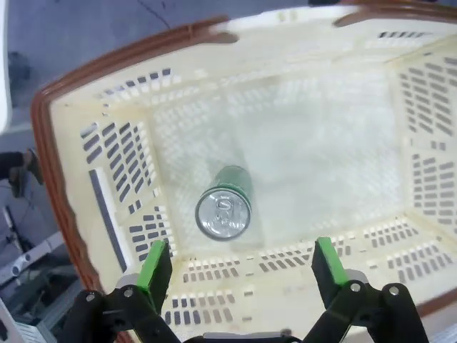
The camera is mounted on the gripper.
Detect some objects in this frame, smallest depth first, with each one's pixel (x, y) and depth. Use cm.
1. green soda can: [223, 211], 23.1 cm
2. white plastic laundry basket: [341, 119], 32.1 cm

